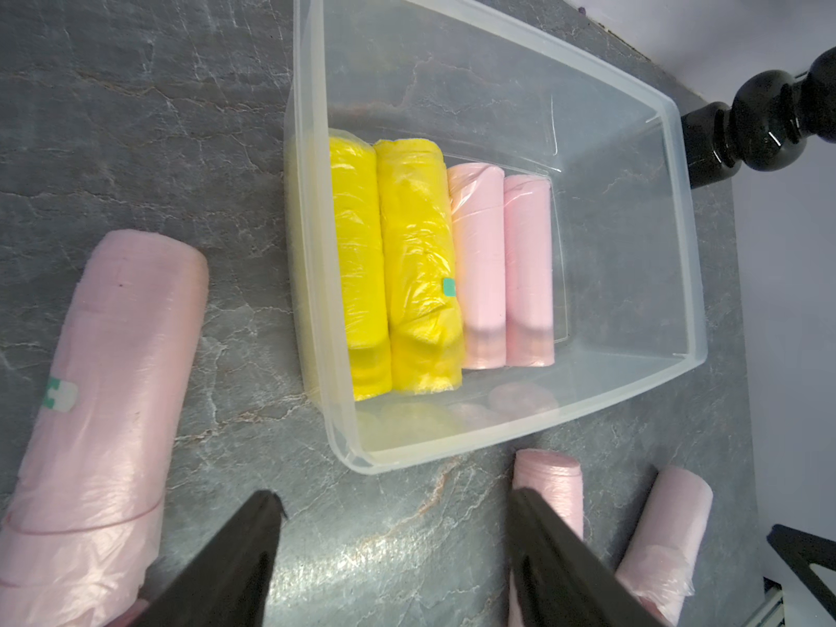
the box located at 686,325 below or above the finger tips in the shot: Above.
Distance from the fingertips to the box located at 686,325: 30.3 centimetres.
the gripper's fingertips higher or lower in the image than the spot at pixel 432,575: Higher.
